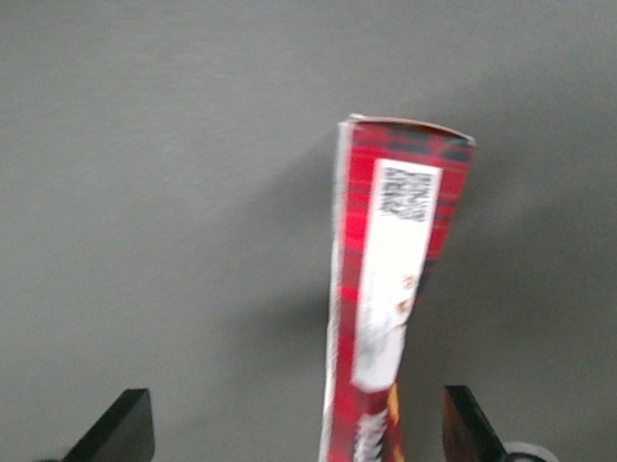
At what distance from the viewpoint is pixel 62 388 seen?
289mm

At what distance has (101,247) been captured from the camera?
0.27 m

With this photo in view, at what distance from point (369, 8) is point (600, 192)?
15.2cm

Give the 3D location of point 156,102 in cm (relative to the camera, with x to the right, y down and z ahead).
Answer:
(-7.6, -6.5, 25.4)

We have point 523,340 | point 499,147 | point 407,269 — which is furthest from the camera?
point 523,340

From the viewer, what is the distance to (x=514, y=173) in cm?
25.3

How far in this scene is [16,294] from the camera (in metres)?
0.28

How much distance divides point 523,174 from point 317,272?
119 mm

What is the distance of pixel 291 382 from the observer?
28.3 centimetres

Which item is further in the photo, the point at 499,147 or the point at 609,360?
the point at 609,360

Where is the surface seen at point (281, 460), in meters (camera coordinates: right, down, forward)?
(-0.016, 0.135, 0.294)

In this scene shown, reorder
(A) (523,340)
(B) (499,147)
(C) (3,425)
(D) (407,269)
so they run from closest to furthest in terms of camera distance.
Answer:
(D) (407,269) → (B) (499,147) → (A) (523,340) → (C) (3,425)

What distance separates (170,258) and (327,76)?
0.12 metres

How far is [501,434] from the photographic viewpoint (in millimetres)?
284

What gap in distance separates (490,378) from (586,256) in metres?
0.09

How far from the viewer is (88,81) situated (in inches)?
9.96

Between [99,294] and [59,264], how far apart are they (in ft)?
0.09

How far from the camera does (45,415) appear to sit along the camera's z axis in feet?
0.96

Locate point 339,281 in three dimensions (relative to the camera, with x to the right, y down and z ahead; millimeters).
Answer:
(11, 17, 168)

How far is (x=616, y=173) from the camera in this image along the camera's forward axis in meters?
0.25

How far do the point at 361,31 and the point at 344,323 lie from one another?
0.490ft

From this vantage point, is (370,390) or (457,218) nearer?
(370,390)

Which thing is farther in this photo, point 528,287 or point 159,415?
point 159,415
